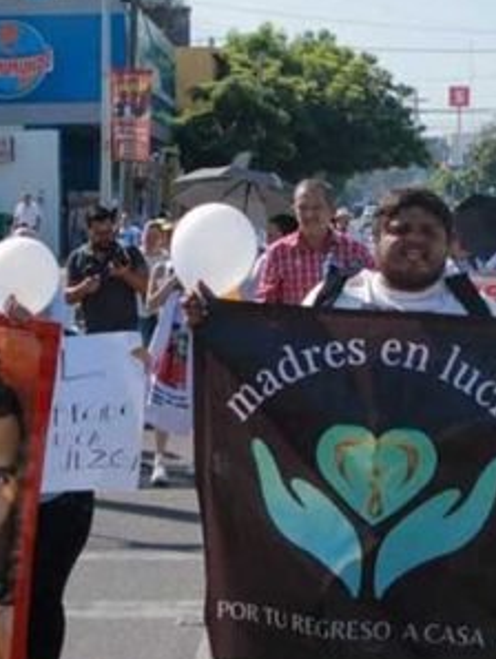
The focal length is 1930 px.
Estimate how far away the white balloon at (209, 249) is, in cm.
549.2
